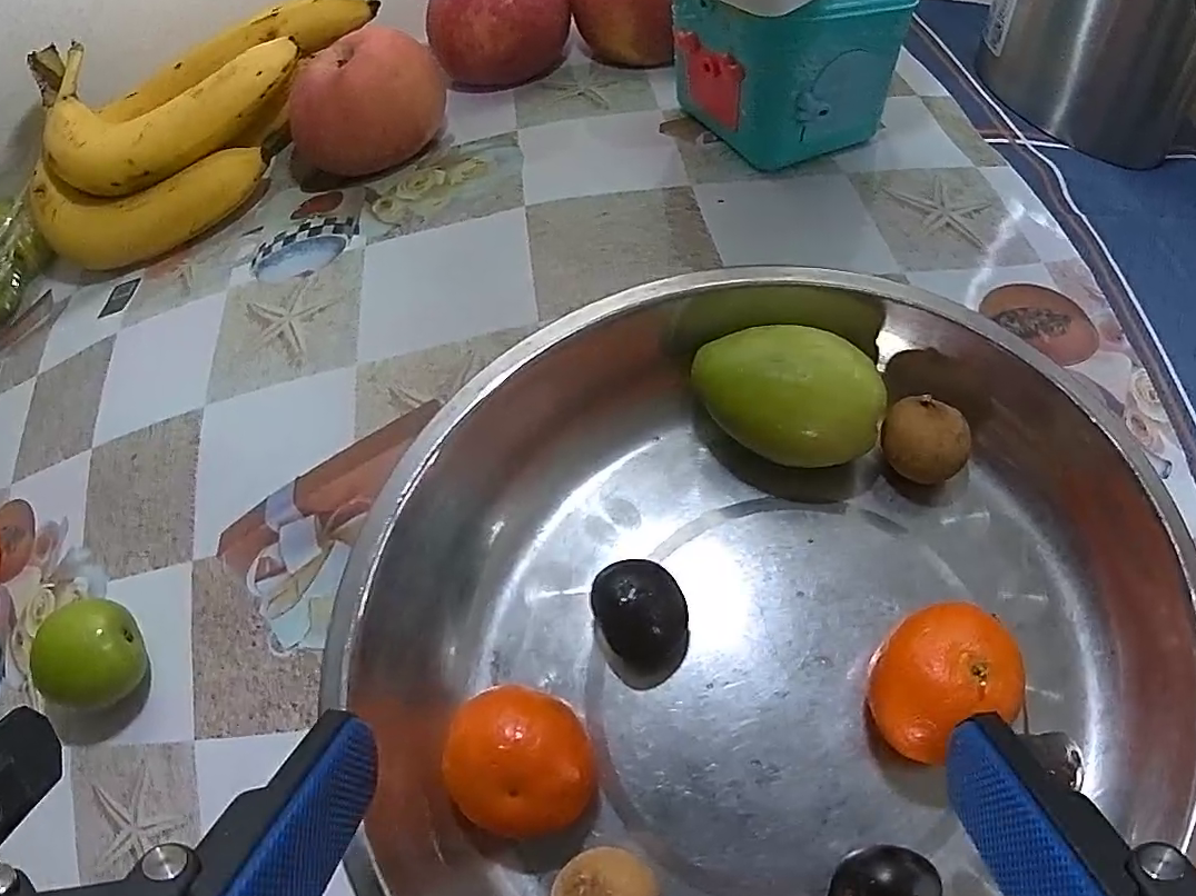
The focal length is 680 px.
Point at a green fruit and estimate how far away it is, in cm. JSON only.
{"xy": [792, 394], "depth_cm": 17.5}
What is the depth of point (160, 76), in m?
0.228
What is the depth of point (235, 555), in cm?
19.7
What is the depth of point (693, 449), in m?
0.203
